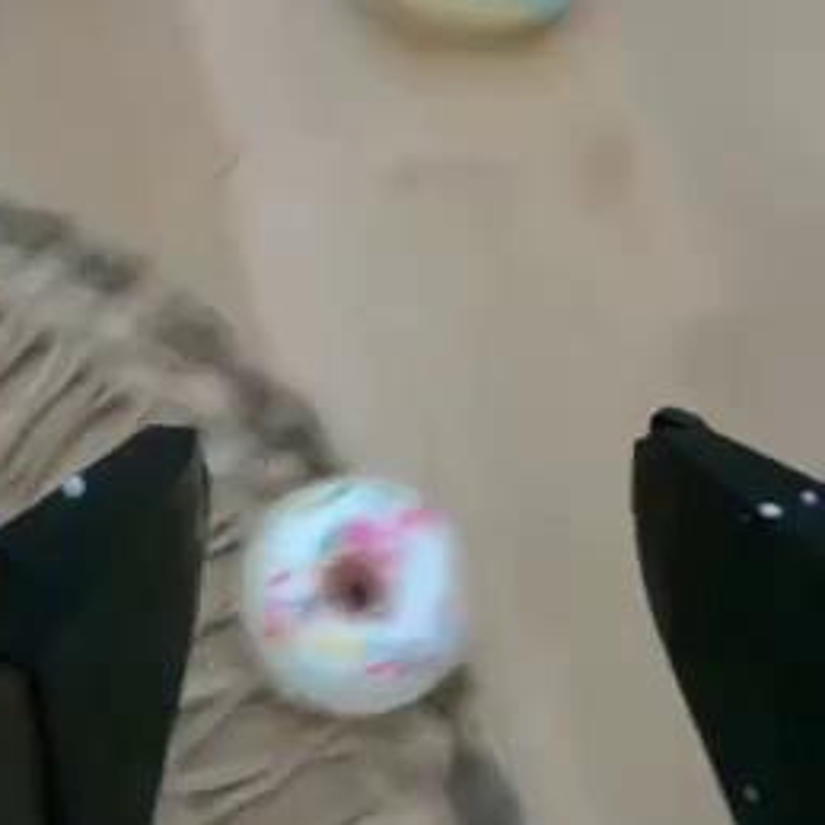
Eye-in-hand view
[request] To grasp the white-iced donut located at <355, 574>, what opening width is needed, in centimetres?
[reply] I'd say 4.5 cm.
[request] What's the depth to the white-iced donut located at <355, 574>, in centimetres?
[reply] Approximately 21.4 cm.
